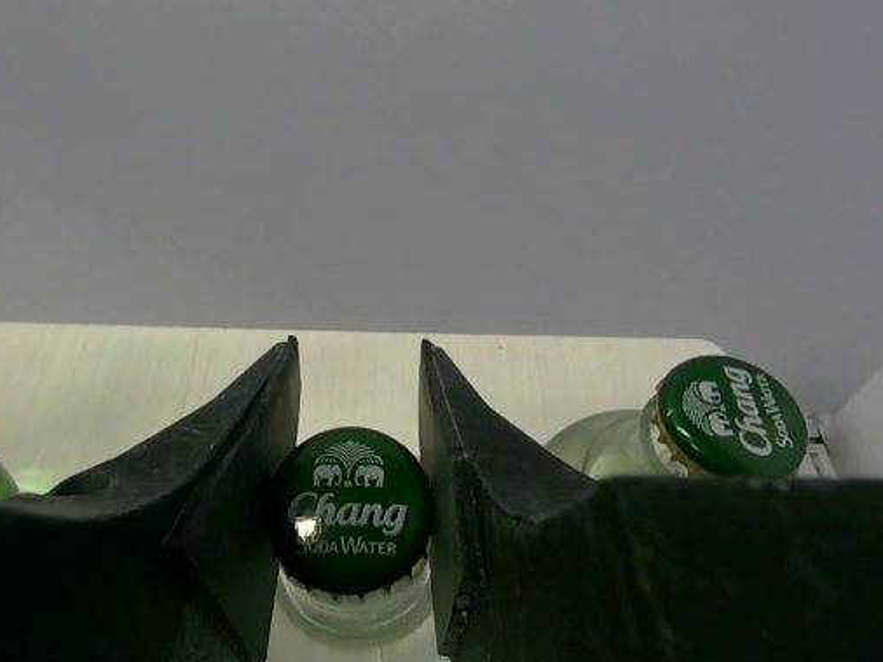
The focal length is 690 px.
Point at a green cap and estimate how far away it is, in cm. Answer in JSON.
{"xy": [351, 491], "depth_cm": 10.3}
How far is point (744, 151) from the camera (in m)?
0.46
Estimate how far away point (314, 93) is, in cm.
43.0
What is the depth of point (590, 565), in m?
0.03
